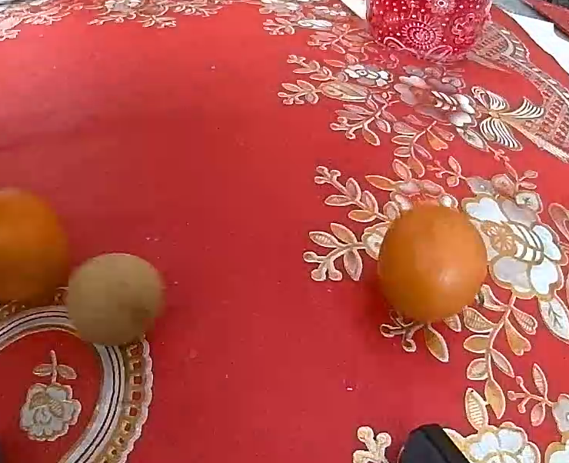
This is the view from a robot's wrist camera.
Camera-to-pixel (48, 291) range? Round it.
Estimated at 5 inches.
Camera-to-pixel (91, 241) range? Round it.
Estimated at 6 inches.
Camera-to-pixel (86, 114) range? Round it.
Estimated at 8 inches.
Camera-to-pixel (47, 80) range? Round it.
Estimated at 9 inches.
